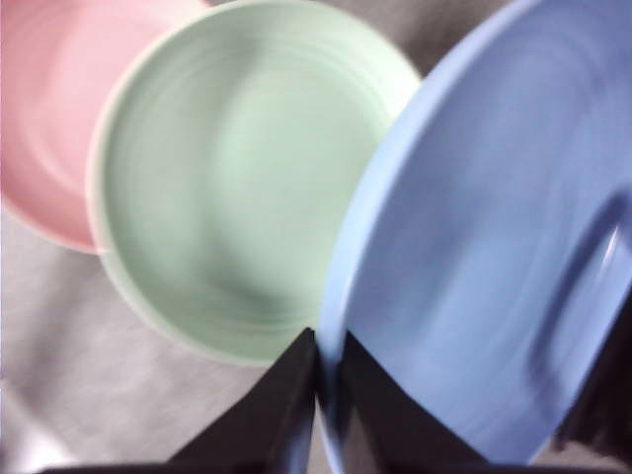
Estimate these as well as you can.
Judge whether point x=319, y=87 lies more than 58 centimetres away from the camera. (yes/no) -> No
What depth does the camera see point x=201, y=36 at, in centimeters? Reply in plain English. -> 21 centimetres.
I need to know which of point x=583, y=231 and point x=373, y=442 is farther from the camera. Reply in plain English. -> That would be point x=583, y=231.
